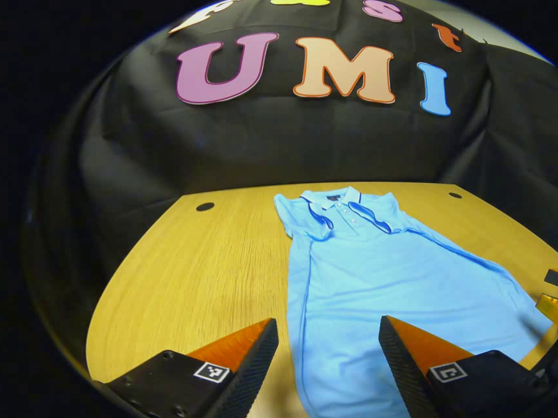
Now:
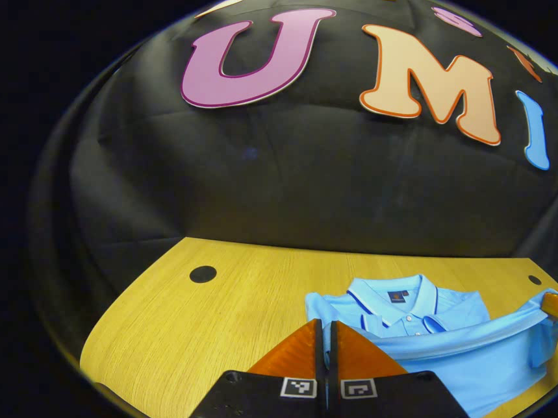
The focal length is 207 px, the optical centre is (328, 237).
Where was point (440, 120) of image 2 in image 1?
[345, 94]
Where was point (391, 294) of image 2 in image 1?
[328, 197]
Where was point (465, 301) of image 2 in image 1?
[380, 197]
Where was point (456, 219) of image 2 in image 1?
[371, 154]
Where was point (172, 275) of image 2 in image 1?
[181, 214]
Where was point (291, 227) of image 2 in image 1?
[260, 172]
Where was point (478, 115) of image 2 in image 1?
[375, 86]
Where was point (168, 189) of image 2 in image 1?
[173, 161]
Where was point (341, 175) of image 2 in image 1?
[287, 135]
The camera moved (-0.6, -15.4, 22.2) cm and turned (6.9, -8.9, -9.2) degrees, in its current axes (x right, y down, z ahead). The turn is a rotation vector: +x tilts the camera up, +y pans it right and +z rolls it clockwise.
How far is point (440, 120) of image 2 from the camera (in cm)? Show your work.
Match in image 1: (345, 94)
Lens distortion: too large to triangulate
Depth by eye ≈ 28.4 cm
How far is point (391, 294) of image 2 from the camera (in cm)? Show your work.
Match in image 1: (328, 197)
Lens distortion: too large to triangulate
Depth by eye ≈ 33.1 cm
